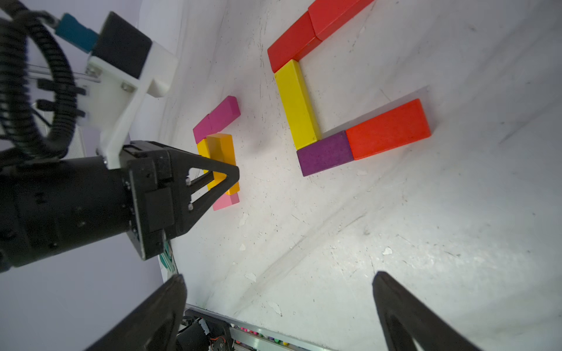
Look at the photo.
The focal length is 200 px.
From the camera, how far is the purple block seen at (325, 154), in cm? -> 20.5cm
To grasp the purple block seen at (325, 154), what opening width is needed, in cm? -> 2.9cm
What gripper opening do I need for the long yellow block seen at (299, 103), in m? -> 0.031m
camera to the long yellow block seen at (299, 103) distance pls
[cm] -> 21.8cm
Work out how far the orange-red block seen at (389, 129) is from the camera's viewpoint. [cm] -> 16.8cm
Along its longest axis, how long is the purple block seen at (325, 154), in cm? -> 5.8cm
